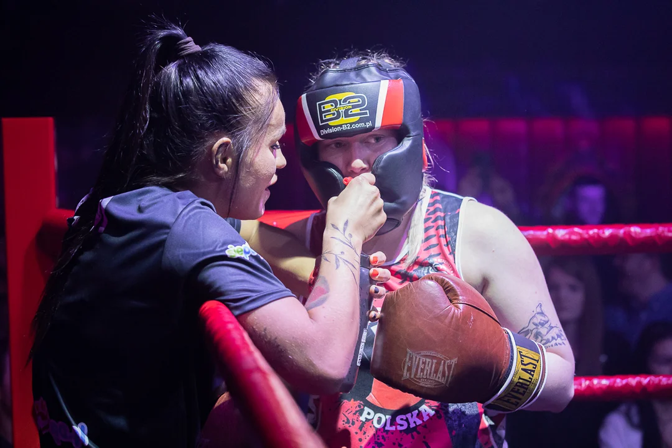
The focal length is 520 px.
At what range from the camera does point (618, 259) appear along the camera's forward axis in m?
3.05

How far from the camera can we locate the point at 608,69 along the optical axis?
403cm

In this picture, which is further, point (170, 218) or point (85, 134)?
point (85, 134)

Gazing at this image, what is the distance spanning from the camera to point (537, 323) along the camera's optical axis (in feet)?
4.05

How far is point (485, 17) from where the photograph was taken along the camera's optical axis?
3.83 m

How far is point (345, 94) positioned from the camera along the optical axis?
50.4 inches

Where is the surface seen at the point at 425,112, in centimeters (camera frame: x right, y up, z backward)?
(73, 91, -423)

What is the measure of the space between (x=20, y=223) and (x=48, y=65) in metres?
3.24

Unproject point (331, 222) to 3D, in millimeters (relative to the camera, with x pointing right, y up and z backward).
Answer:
(-8, 3, -1006)

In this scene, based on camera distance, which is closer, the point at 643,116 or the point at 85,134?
the point at 643,116

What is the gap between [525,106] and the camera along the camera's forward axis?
4.12 meters

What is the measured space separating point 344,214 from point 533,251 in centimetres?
58

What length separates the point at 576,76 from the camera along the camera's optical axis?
4.04m

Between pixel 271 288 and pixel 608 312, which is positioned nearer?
pixel 271 288

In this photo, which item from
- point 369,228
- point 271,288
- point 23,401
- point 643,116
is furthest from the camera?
point 643,116

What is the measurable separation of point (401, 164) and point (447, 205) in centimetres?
20

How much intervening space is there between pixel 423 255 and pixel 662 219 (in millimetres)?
3085

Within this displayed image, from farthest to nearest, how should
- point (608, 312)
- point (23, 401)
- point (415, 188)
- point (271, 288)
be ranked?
point (608, 312), point (23, 401), point (415, 188), point (271, 288)

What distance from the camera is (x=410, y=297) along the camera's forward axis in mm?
1024

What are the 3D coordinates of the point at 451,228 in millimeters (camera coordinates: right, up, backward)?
(297, -12, -1334)

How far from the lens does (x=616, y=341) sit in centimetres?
291

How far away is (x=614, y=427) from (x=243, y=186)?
97.8 inches

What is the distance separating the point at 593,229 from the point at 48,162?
63.1 inches
